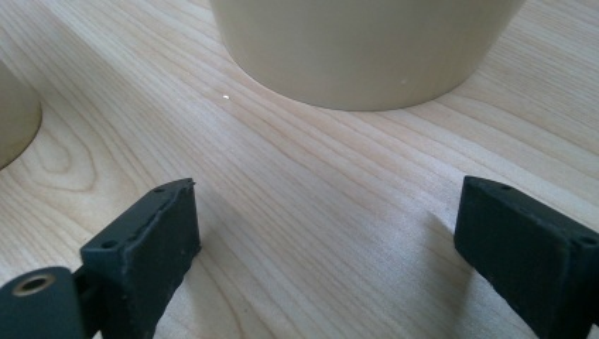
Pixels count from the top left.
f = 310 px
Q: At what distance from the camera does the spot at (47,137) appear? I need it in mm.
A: 119 mm
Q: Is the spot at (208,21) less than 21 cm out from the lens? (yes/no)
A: yes
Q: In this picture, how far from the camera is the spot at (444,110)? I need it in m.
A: 0.125 m
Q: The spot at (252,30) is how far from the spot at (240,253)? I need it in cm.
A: 7.7 cm
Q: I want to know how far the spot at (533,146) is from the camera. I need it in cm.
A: 11.7 cm
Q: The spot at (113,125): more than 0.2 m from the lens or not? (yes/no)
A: no
